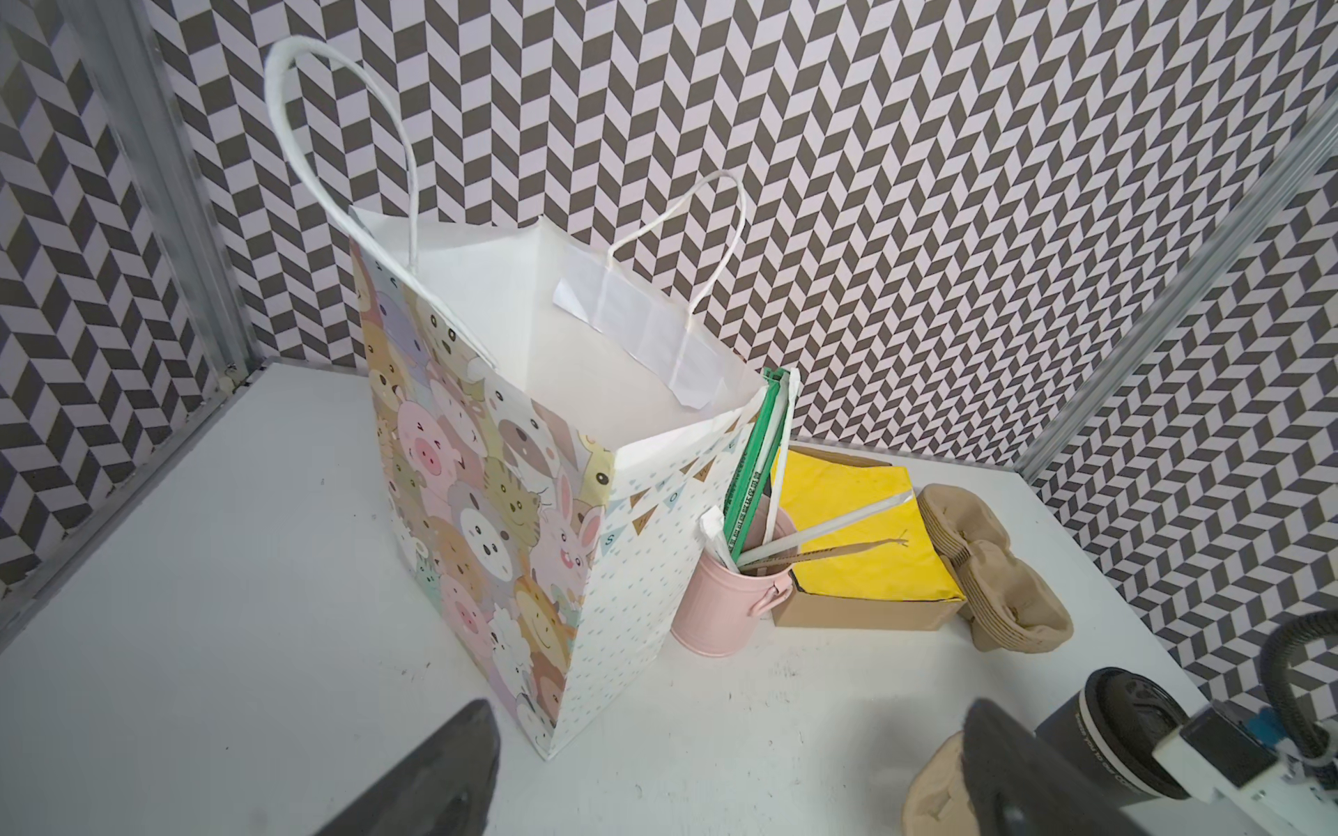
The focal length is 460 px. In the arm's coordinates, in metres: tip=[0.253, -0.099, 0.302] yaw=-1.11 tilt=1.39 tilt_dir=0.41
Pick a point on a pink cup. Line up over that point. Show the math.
Pink cup: pixel (727, 599)
Spot straight below the gripper: below the picture
Error right in the picture ≈ 0.074 m
Error up in the picture ≈ 0.193 m
Picture right, in the arm's axes = (cos(yaw), sin(yaw)) = (cos(-1.11), sin(-1.11)) = (0.445, -0.896)
Picture up, in the arm's axes = (-sin(yaw), cos(yaw)) = (0.896, 0.445)
Move = error right × picture right + error up × picture up = 0.074 × (0.445, -0.896) + 0.193 × (0.896, 0.445) = (0.206, 0.020) m
Target = tip + move = (0.253, -0.099) + (0.206, 0.020) = (0.459, -0.079) m
Length of the move = √(0.206² + 0.020²) = 0.207 m
Already lined up (within 0.02 m)? 0.207 ≥ 0.02, so no
